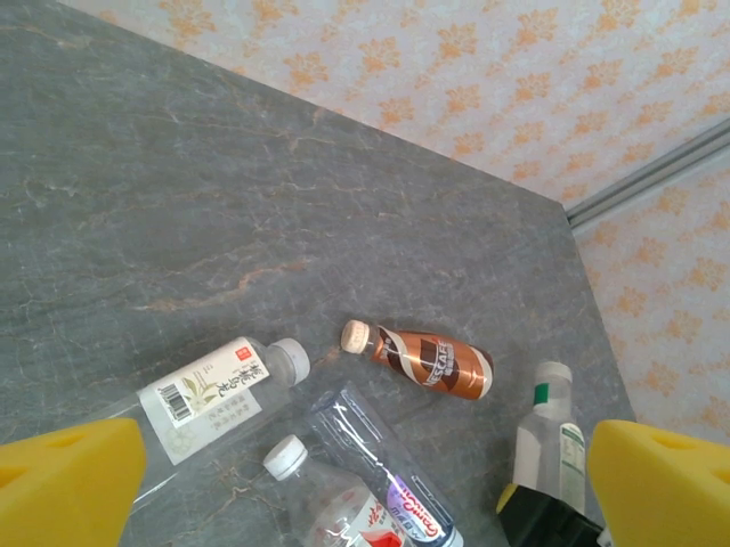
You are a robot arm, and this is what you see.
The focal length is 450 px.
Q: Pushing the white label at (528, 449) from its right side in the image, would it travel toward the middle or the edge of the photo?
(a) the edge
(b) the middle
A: b
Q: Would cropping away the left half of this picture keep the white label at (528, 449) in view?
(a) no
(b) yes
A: b
